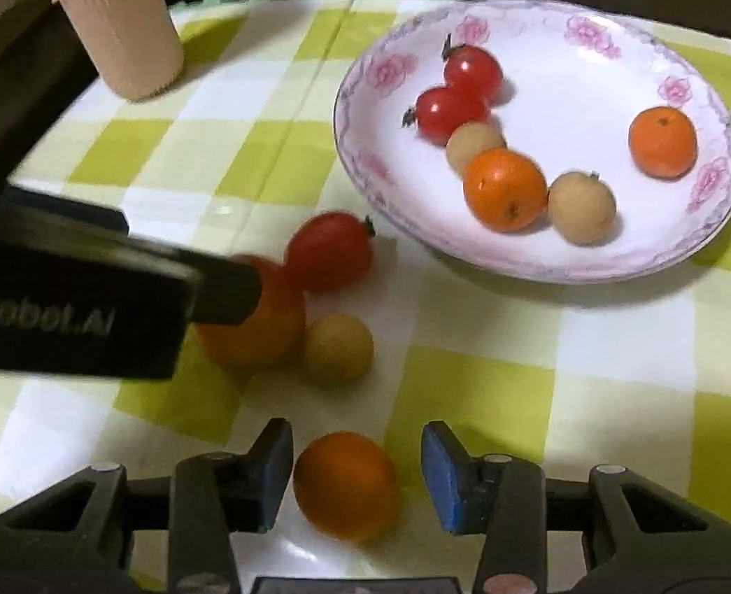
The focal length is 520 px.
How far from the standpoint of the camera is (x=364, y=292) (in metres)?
0.209

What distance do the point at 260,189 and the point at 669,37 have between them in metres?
0.268

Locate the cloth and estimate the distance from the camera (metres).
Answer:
(561, 358), 0.182 metres

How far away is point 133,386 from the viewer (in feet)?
0.654

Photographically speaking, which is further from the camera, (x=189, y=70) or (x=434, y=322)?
(x=189, y=70)

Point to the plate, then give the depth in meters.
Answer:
[722,218], 0.159 meters

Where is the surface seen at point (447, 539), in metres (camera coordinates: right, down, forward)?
(0.027, 0.079, 0.157)

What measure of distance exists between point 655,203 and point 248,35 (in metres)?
0.278

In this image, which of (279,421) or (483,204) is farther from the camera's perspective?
(483,204)

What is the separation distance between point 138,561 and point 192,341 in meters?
0.092

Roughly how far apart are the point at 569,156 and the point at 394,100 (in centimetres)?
8.8

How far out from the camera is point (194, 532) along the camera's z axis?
67 mm

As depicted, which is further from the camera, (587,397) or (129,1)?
(129,1)

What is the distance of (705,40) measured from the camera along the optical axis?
25.4cm

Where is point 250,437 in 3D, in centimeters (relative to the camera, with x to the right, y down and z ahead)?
(-4.2, 5.1, 18.3)

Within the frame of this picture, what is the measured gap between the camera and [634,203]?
200 mm

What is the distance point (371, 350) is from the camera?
0.186m

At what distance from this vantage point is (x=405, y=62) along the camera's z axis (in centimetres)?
24.6

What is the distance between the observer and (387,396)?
0.609 ft
